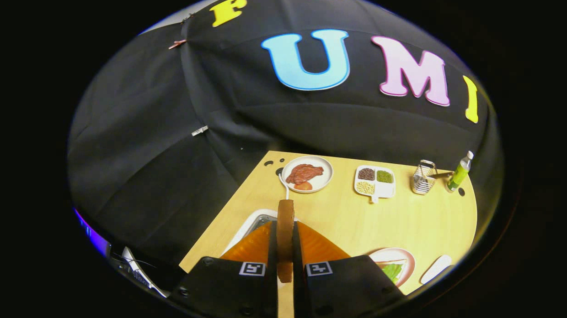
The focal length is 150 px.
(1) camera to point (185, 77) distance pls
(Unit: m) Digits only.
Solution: 0.566
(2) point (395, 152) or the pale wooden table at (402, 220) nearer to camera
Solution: pale wooden table at (402, 220)
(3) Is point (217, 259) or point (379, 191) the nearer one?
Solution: point (217, 259)
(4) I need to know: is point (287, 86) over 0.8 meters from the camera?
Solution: No
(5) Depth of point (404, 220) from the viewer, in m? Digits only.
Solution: 0.315
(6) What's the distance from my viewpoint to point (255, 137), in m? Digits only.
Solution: 0.824
